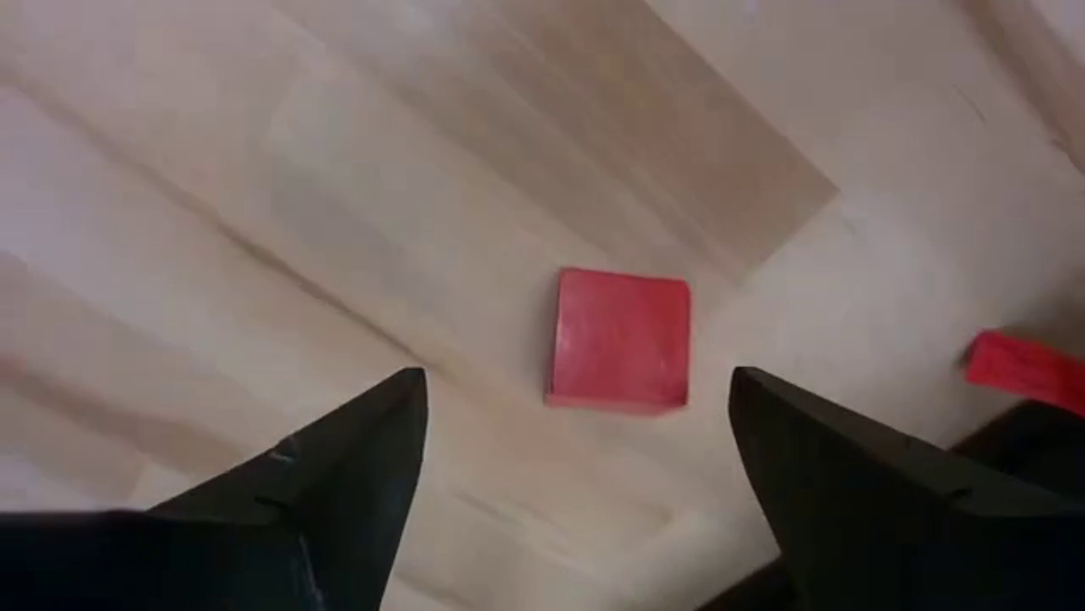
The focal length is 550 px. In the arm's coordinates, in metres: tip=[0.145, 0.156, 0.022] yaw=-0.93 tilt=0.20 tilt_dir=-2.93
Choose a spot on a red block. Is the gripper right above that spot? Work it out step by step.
Red block: pixel (623, 313)
Going straight down, the gripper lands at: (593, 347)
Offset right in the picture ~ 0.005 m
Offset up in the picture ~ 0.007 m
Picture right, in the arm's axes = (cos(yaw), sin(yaw)) = (cos(-0.93), sin(-0.93)) = (0.598, -0.802)
Picture up, in the arm's axes = (-sin(yaw), cos(yaw)) = (0.802, 0.598)
Move = offset right * picture right + offset up * picture up = 0.005 * (0.598, -0.802) + 0.007 * (0.802, 0.598) = (0.009, 0.000) m
Goal = tip + move = (0.145, 0.156) + (0.009, 0.000) = (0.154, 0.156) m
Length of the move = sqrt(0.009**2 + 0.000**2) = 0.009 m
Lined up (within 0.02 m)? 0.009 < 0.02, so yes
